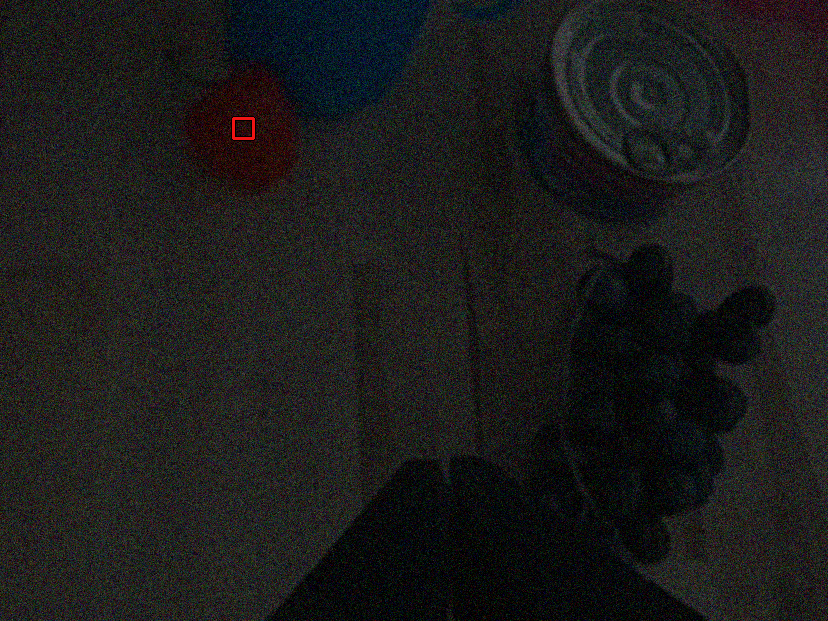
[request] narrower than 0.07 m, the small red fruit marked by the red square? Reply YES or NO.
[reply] YES.
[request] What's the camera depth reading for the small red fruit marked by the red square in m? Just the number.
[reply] 0.338
